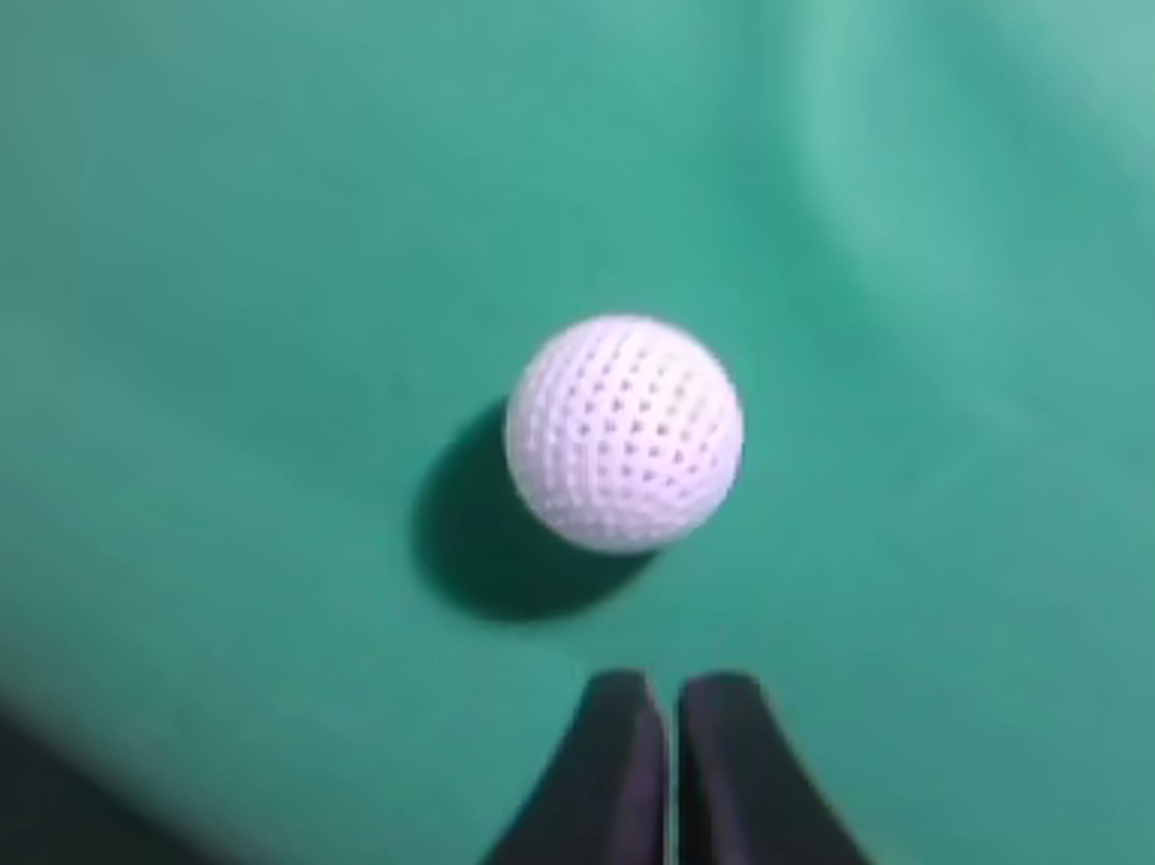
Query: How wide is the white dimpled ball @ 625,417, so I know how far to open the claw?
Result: Around 3.8cm.
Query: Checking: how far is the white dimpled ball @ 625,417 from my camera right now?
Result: Around 22.6cm.
